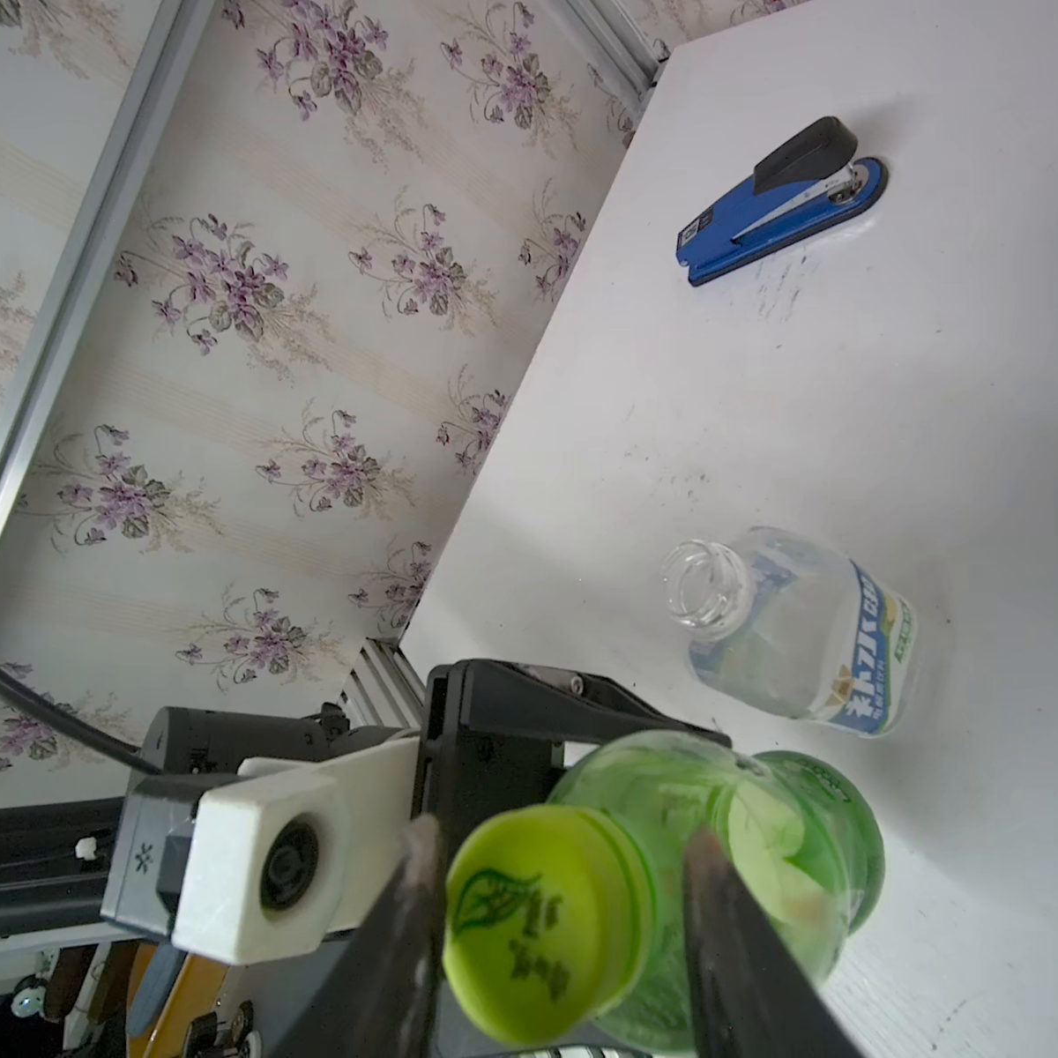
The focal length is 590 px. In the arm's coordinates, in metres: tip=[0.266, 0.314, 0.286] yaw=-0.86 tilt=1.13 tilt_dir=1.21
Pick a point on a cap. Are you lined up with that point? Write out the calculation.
Cap: pixel (543, 927)
Going straight down, the gripper lands at: (556, 864)
Error right in the image ≈ 0.000 m
Error up in the image ≈ -0.008 m
Image right, in the arm's axes = (cos(yaw), sin(yaw)) = (cos(-0.86), sin(-0.86)) = (0.652, -0.758)
Image up, in the arm's axes = (-sin(yaw), cos(yaw)) = (0.758, 0.652)
Move = error right × image right + error up × image up = 0.000 × (0.652, -0.758) + (-0.008) × (0.758, 0.652) = (-0.006, -0.005) m
New position = tip + move = (0.266, 0.314) + (-0.006, -0.005) = (0.260, 0.309) m
Distance to move = √((-0.006)² + (-0.005)²) = 0.008 m
Lined up (within 0.02 m)? 0.008 < 0.02, so yes
